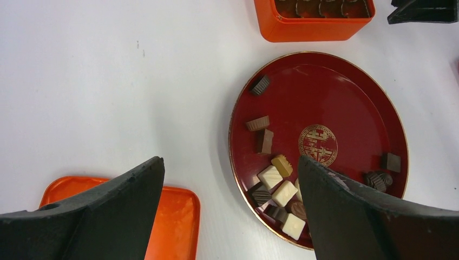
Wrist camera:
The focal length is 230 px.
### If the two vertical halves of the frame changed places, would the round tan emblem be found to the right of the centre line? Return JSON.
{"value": "no"}

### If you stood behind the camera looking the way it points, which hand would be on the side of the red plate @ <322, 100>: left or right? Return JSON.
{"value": "right"}

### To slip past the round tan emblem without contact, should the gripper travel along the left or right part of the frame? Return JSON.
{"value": "left"}

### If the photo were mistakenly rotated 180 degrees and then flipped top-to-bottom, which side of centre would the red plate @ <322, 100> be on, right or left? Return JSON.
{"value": "left"}

